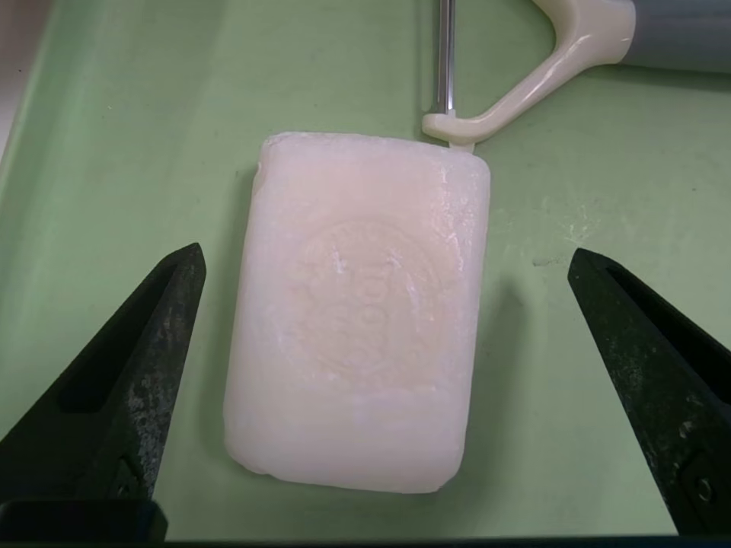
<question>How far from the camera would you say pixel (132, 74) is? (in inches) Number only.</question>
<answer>5.7</answer>
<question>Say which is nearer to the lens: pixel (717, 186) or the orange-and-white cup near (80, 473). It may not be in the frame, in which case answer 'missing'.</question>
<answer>missing</answer>
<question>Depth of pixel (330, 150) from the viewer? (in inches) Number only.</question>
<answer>4.7</answer>
